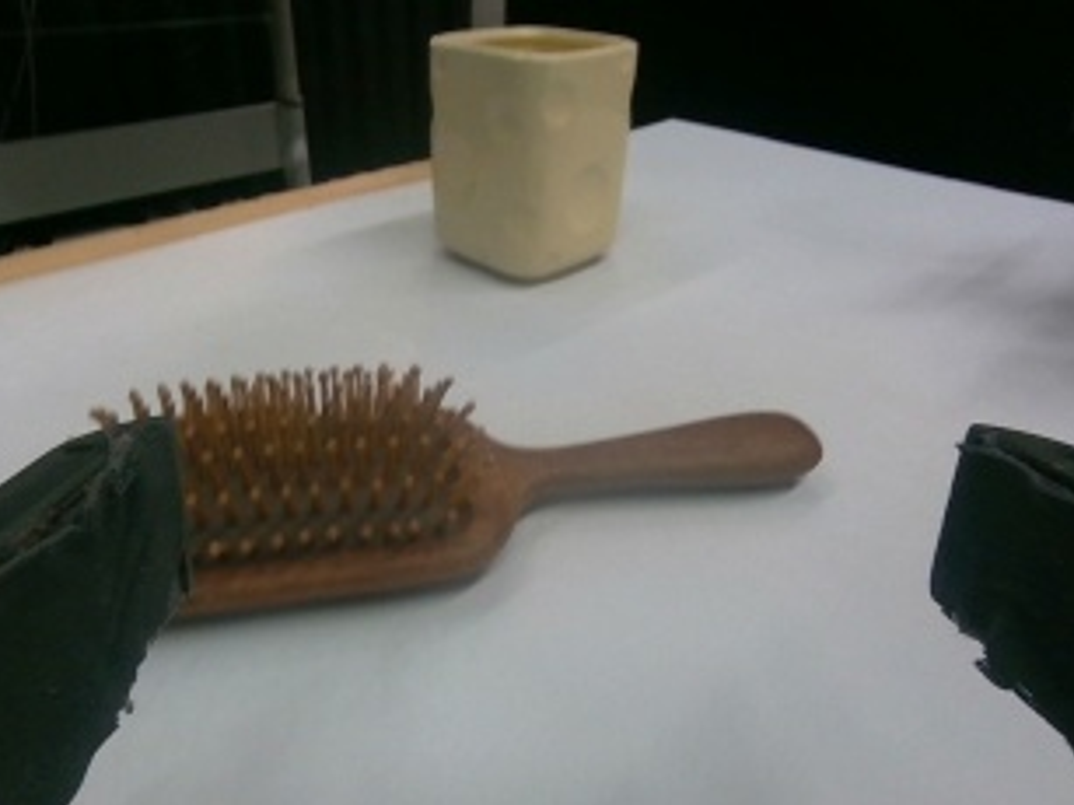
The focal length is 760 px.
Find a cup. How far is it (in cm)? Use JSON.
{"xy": [533, 82], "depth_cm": 33.4}
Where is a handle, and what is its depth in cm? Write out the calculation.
Position in the image: (739, 449)
Edges: (513, 474), (819, 443)
Span in pixels = sqrt((819 - 513)^2 + (474 - 443)^2) = 308 px
Real span: about 10.3 cm
Depth = focal length * real span / span in pixels = 760 * 10.3 / 308 = 25.4 cm
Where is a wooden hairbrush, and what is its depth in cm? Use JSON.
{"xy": [358, 498], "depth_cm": 20.6}
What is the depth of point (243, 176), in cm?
189.8
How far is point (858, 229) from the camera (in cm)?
47.6
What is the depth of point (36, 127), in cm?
153.4
